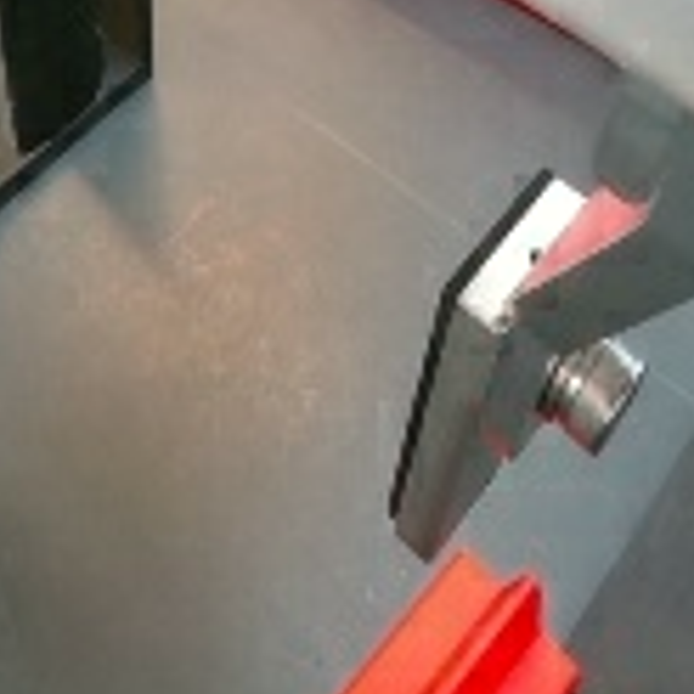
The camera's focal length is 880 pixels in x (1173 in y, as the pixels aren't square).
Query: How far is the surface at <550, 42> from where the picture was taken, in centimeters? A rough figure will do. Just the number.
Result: 37
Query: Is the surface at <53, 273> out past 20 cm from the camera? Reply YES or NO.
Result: YES
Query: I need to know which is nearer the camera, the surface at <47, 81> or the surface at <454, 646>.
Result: surface at <47, 81>
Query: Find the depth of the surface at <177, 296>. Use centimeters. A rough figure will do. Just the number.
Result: 28
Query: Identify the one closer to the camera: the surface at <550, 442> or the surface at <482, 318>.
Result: surface at <482, 318>
